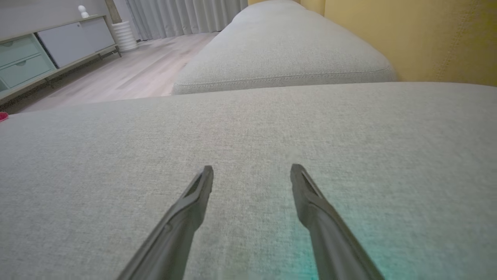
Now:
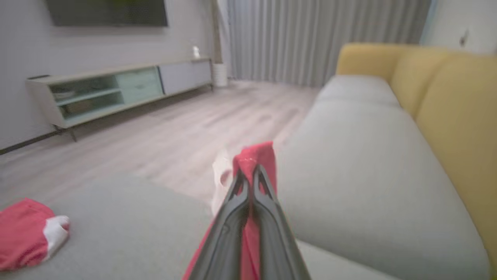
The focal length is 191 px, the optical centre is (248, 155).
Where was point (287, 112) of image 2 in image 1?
hidden
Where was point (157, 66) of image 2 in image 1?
[35, 32]
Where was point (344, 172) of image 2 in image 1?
[256, 42]
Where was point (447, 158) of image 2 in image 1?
[349, 25]
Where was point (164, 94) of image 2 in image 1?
[58, 67]
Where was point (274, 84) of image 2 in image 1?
[190, 36]
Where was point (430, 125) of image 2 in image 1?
[334, 12]
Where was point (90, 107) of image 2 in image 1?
out of view
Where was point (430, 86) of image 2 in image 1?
out of view
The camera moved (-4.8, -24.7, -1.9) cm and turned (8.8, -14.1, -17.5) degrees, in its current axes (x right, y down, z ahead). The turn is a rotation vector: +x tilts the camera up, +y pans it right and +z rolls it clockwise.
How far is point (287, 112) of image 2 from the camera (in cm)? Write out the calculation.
In image 1: hidden, so can't triangulate
Estimated depth ~ 214.4 cm
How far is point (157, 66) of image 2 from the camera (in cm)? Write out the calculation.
In image 1: (35, 32)
Lens distortion: too large to triangulate
Estimated depth ~ 205.3 cm
